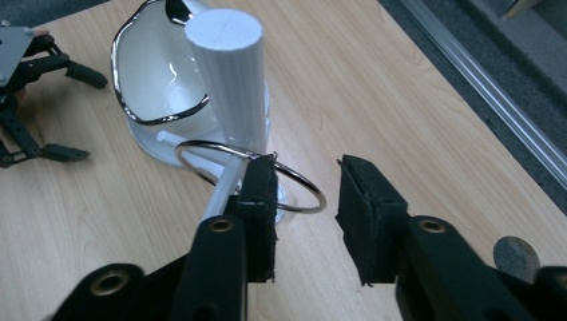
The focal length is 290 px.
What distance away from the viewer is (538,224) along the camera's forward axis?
0.327 meters

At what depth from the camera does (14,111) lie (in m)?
0.280

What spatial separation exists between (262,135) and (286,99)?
0.872 ft

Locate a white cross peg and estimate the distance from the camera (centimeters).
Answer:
(223, 183), 9.7 centimeters

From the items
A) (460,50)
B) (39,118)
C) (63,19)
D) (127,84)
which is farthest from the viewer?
(460,50)

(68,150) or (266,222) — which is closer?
(266,222)

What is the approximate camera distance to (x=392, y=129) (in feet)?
1.180

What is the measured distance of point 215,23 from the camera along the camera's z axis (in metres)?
0.077

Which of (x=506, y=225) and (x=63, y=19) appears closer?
(x=506, y=225)

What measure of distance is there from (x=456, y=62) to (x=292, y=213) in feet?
3.854

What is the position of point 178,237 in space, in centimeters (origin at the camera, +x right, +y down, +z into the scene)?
(-11.0, 8.2, 30.6)

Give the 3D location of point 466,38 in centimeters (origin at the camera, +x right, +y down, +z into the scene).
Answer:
(76.1, -50.8, 120.0)

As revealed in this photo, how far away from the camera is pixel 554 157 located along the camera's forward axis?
1.036 m

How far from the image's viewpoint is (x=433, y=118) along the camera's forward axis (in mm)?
367

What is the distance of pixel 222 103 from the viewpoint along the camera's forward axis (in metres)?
0.096

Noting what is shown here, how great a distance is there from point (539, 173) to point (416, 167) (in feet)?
3.289

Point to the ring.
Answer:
(294, 177)

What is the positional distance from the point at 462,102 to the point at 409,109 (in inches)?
2.89

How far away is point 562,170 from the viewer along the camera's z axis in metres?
1.020
